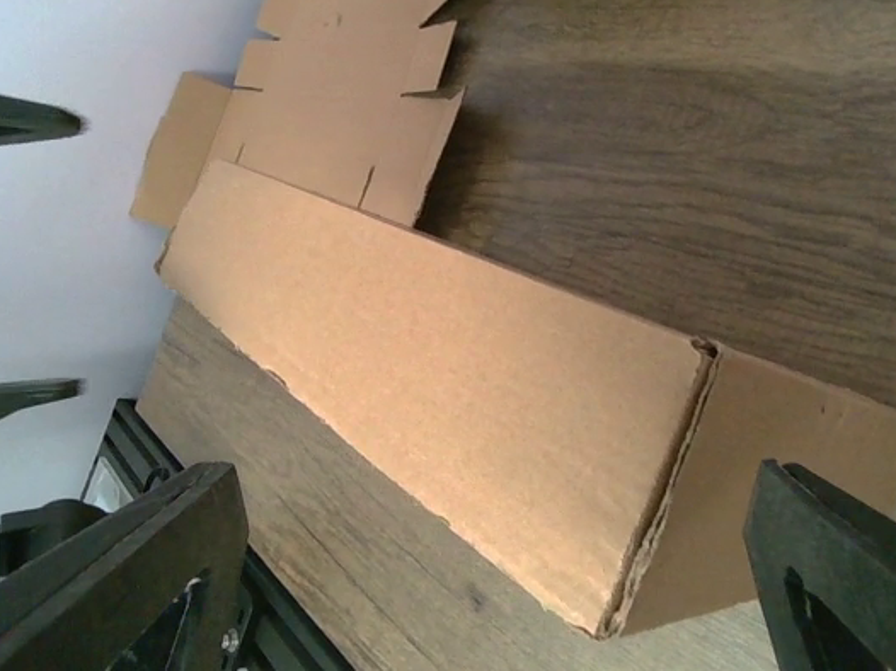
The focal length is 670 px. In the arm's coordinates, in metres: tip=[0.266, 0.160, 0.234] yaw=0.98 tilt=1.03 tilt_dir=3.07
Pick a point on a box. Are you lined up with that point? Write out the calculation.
Box: pixel (588, 441)
Where the gripper would land, going straight down: (644, 512)
Gap right in the image ≈ -0.012 m
Gap up in the image ≈ 0.014 m
Image right, in the arm's axes = (cos(yaw), sin(yaw)) = (cos(0.98), sin(0.98)) = (0.557, 0.830)
Image up, in the arm's axes = (-sin(yaw), cos(yaw)) = (-0.830, 0.557)
Move = gap right * image right + gap up * image up = -0.012 * (0.557, 0.830) + 0.014 * (-0.830, 0.557) = (-0.018, -0.002) m
Goal = tip + move = (0.266, 0.160) + (-0.018, -0.002) = (0.248, 0.158) m
Length of the move = sqrt((-0.018)^2 + (-0.002)^2) = 0.018 m
Lined up (within 0.02 m)? 0.018 < 0.02, so yes
